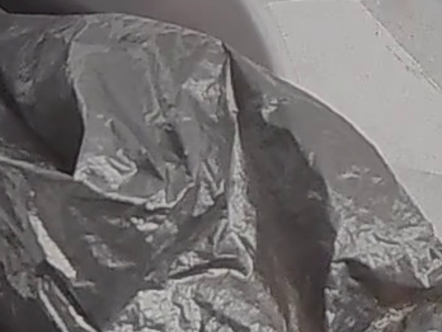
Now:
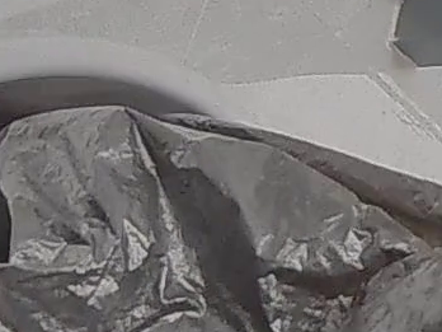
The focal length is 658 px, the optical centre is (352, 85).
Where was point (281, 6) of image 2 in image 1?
out of view
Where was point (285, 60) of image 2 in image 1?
out of view
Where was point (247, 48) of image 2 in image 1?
out of view
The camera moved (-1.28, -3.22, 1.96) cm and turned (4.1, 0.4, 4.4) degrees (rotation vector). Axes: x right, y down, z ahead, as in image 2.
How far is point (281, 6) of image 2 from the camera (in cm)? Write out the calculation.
Match in image 1: out of view, so can't triangulate
Estimated depth ≈ 60.4 cm
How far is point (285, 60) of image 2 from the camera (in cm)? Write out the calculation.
Match in image 1: out of view, so can't triangulate
Estimated depth ≈ 60.5 cm
